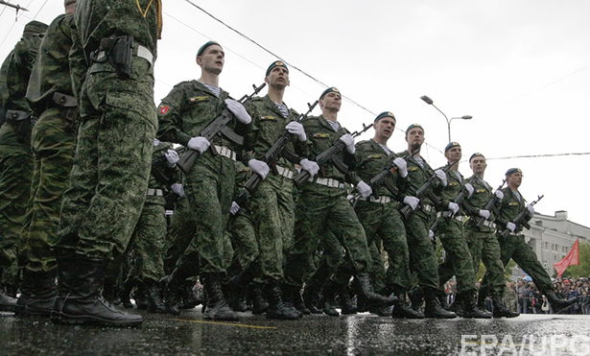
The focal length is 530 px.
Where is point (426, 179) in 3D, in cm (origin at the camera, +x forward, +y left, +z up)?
(680, -168, -2)

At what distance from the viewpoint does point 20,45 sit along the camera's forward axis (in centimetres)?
399

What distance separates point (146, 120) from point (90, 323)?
0.94m

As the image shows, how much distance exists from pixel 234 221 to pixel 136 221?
3291mm

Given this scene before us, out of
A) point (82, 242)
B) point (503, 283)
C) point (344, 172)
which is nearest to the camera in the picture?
point (82, 242)

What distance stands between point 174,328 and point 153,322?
0.44 meters

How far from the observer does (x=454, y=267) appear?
6598 millimetres

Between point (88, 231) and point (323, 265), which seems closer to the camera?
point (88, 231)

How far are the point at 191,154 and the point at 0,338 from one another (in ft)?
7.76

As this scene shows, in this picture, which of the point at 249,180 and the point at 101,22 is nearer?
the point at 101,22

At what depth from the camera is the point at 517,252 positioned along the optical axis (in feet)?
26.3

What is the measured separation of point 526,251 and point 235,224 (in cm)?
464

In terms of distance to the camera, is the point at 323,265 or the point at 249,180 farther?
the point at 323,265

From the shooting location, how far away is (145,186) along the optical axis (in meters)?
2.51

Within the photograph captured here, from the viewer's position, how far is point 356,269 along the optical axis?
498 cm

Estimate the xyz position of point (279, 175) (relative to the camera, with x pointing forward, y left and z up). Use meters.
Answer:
(5.06, 0.15, 0.03)

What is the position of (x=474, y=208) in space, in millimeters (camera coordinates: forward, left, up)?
(7523, -2534, -434)

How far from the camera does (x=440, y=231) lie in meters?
6.88

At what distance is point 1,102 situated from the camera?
4082mm

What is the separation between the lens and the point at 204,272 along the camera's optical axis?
3.90 meters

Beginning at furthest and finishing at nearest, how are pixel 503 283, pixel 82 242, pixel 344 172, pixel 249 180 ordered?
pixel 503 283 > pixel 344 172 > pixel 249 180 > pixel 82 242

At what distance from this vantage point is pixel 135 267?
19.8 ft

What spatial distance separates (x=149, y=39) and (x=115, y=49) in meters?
0.22
